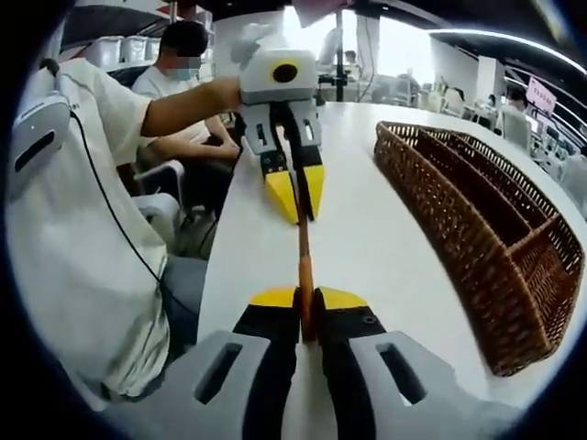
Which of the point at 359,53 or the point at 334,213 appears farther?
the point at 359,53

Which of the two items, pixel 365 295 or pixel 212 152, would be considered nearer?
pixel 365 295

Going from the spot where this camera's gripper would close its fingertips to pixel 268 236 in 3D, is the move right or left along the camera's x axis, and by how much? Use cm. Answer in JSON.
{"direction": "left", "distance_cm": 4.1}

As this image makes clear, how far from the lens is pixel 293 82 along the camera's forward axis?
0.163 meters

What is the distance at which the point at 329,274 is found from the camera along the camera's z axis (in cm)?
13.2

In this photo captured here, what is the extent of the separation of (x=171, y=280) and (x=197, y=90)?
1.163ft

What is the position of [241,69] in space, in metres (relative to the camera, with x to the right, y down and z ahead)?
(-0.062, -0.136, 0.153)

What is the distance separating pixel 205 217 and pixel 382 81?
10.455ft

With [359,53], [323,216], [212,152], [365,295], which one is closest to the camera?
[365,295]

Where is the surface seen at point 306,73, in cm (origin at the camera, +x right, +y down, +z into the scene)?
(0.3, -12.7, 15.7)

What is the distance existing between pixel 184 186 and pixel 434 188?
77.6 centimetres

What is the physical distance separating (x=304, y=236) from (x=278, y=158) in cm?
7.6

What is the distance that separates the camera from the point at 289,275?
0.430 ft

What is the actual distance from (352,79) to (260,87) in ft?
8.169

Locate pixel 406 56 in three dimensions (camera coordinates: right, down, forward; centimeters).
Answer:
(209.4, -302.4, 265.8)

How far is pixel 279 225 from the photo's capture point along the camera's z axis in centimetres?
17.1

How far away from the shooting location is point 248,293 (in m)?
0.118

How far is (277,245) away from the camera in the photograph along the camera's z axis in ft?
0.502

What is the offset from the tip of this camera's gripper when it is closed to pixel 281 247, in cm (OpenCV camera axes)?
(-2.9, -2.1, 2.4)

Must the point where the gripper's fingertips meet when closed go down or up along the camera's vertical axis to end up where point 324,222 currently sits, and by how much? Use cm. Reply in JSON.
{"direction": "up", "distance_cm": 3.9}

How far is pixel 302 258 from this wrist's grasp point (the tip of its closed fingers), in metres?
0.022

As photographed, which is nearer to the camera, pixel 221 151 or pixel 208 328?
pixel 208 328

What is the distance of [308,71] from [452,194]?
0.172 metres

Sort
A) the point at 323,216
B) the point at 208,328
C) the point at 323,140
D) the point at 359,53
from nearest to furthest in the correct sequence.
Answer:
the point at 208,328 → the point at 323,216 → the point at 323,140 → the point at 359,53

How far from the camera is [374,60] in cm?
278.5

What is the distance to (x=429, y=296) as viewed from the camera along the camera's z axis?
110mm

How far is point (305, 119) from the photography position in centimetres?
19.1
